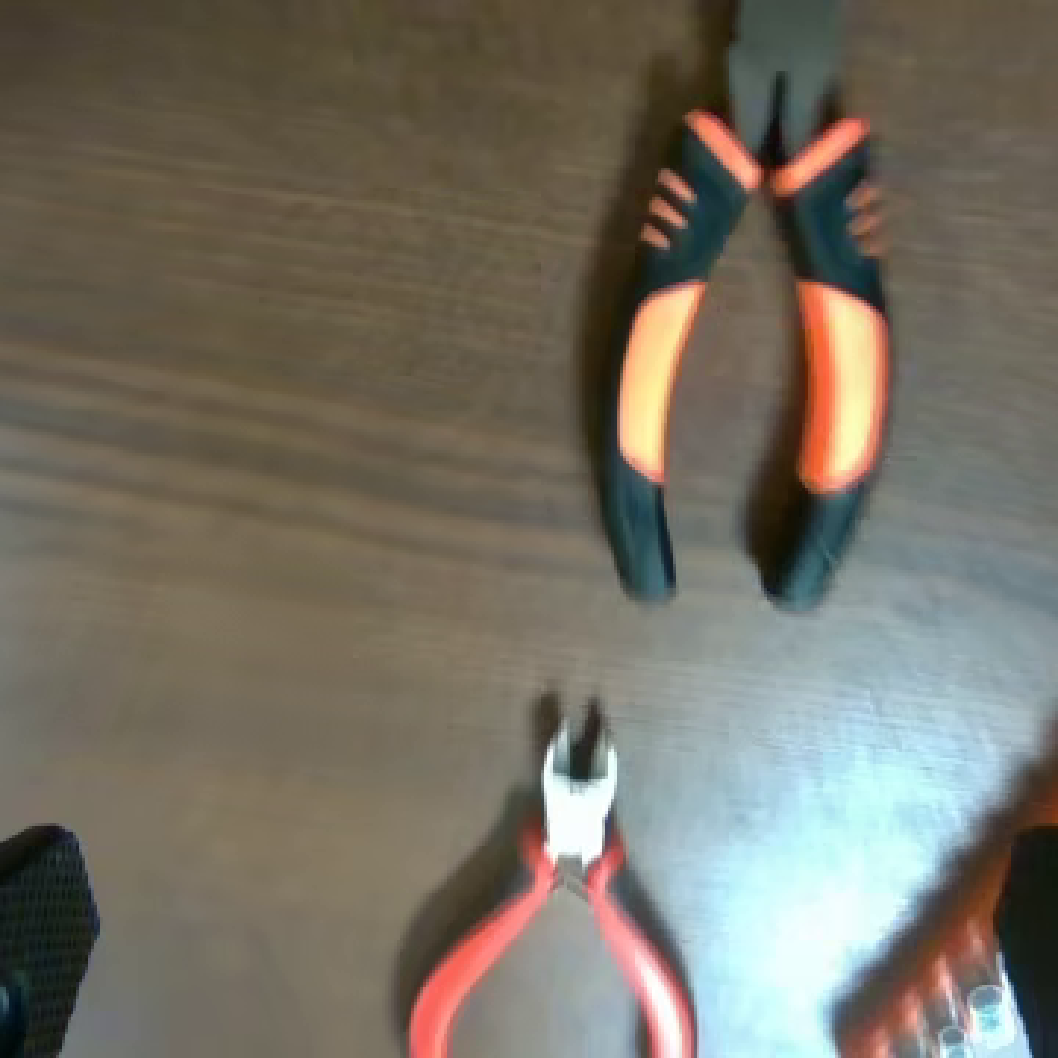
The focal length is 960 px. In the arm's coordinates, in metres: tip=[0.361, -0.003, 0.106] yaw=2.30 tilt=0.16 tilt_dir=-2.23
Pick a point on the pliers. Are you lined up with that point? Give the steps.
Pliers: pixel (780, 63)
Going straight down, the gripper lands at: (550, 545)
Gap right in the image ≈ 0.038 m
Gap up in the image ≈ 0.092 m
Image right, in the arm's axes = (cos(yaw), sin(yaw)) = (cos(2.30), sin(2.30)) = (-0.666, 0.746)
Image up, in the arm's axes = (-sin(yaw), cos(yaw)) = (-0.746, -0.666)
Move = gap right · image right + gap up · image up = 0.038 · (-0.666, 0.746) + 0.092 · (-0.746, -0.666) = (-0.094, -0.033) m
New position = tip + move = (0.361, -0.003) + (-0.094, -0.033) = (0.267, -0.036) m
Length of the move = √((-0.094)² + (-0.033)²) = 0.100 m
Lined up (within 0.02 m)? 0.100 ≥ 0.02, so no
